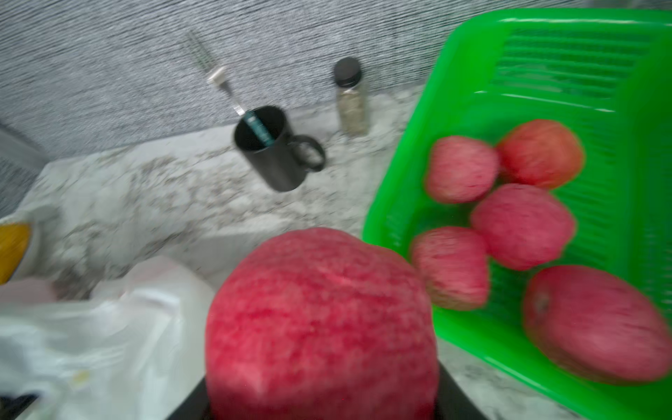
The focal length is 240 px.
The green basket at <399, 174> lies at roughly 0.238 meters from the camera.
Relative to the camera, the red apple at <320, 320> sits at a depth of 0.058 meters.
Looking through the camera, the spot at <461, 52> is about 0.313 meters away.
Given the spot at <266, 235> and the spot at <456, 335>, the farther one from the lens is the spot at <266, 235>.
